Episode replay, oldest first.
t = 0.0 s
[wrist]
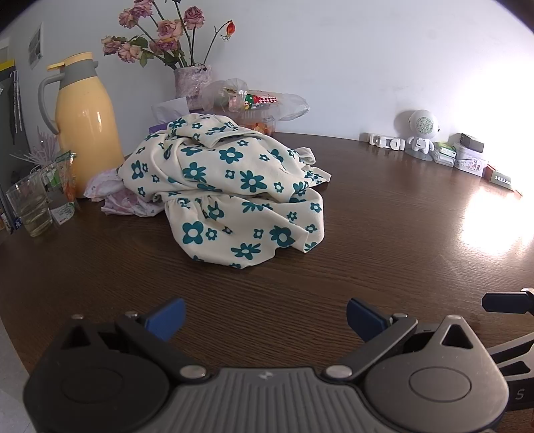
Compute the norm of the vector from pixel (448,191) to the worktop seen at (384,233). 10 inches
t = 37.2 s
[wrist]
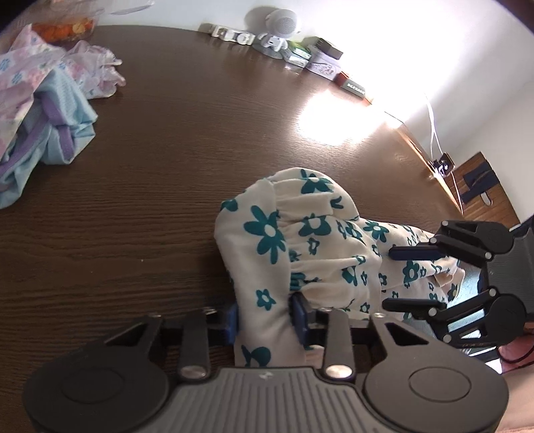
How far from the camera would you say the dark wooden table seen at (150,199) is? 7 inches
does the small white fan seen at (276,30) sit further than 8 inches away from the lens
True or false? true
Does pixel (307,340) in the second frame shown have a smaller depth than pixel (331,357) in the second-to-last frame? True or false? true
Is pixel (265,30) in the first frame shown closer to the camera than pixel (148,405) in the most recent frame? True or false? false
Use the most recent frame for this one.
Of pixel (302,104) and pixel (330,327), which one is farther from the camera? pixel (302,104)
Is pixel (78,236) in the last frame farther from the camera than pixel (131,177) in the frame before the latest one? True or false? false
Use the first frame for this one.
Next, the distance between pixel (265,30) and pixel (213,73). 9 inches
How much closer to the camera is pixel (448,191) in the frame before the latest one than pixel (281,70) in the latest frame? 3 inches
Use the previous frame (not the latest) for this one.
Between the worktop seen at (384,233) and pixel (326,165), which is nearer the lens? the worktop seen at (384,233)
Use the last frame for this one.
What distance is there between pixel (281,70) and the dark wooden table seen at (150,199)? 17 inches
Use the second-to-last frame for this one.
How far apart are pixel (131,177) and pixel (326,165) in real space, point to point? 14 inches
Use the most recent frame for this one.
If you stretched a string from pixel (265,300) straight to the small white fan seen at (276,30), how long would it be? 23 inches
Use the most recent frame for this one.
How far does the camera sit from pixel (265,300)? 5 inches
